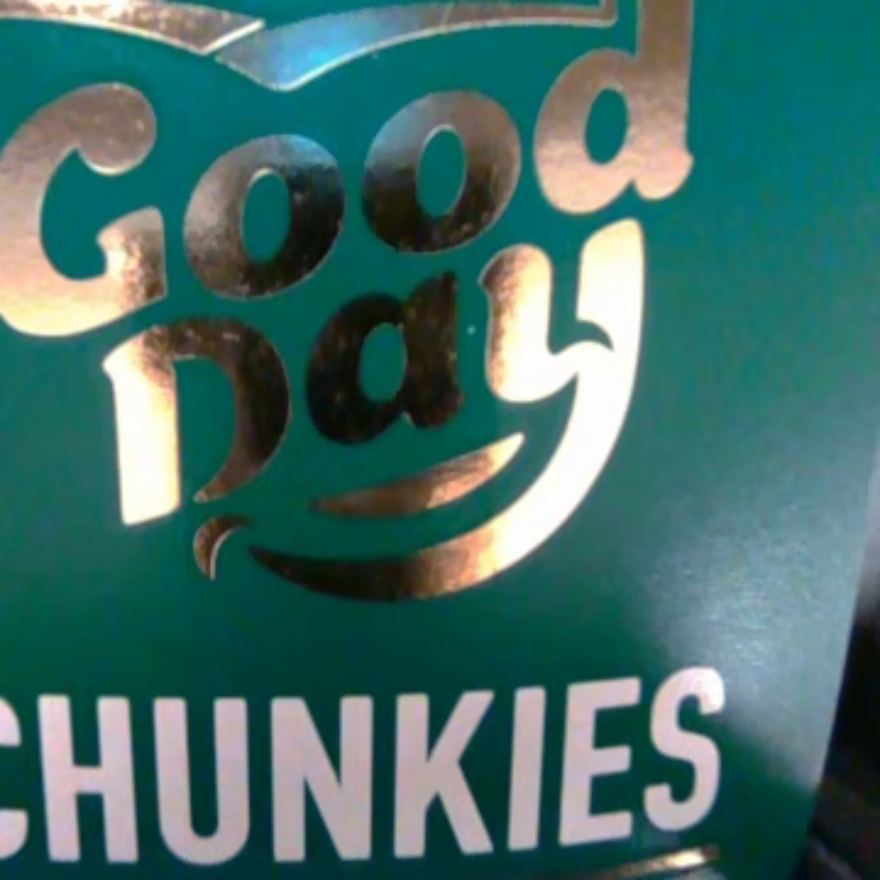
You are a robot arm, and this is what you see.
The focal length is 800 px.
Is the teal packet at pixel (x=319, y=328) inside 3 centimeters of the manipulator's finger tips? no
